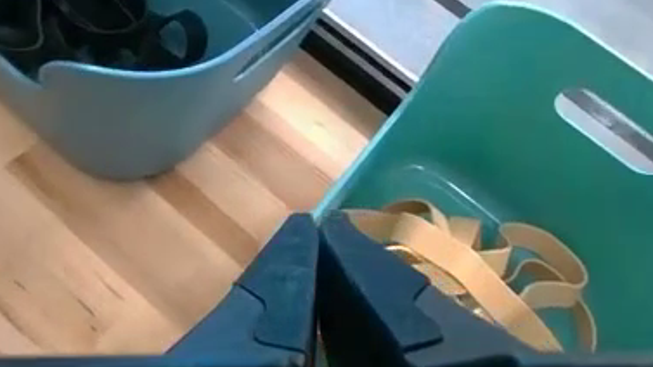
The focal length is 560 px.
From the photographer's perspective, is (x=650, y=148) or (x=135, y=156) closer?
(x=135, y=156)

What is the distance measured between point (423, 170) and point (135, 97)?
195 mm

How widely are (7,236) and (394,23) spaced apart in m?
1.554

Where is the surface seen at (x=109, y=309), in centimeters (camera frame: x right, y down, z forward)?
(-10.0, 5.8, 25.4)

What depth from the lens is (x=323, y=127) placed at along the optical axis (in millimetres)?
343

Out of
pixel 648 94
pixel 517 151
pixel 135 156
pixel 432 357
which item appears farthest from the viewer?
pixel 517 151

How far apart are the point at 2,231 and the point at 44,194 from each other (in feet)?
0.084

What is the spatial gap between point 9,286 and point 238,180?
12.4 centimetres

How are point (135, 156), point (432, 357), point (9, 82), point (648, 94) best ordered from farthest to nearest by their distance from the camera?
point (648, 94) → point (135, 156) → point (9, 82) → point (432, 357)

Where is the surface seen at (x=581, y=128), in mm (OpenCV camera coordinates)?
(130, -29, 303)

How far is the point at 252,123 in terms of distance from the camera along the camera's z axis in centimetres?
32.7

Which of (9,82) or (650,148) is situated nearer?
(9,82)

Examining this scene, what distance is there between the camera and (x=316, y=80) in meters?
0.358

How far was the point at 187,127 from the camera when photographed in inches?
9.60

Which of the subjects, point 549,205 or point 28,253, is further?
point 549,205

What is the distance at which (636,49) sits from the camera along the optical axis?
2049 millimetres

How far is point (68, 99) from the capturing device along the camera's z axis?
19.6cm

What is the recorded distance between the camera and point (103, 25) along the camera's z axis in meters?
0.287

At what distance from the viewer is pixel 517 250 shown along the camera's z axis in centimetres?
33.8

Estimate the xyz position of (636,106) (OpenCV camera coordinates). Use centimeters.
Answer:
(14.5, -3.7, 27.8)

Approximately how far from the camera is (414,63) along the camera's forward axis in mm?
1632

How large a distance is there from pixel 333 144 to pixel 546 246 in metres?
0.133

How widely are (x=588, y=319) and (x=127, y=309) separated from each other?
240 mm
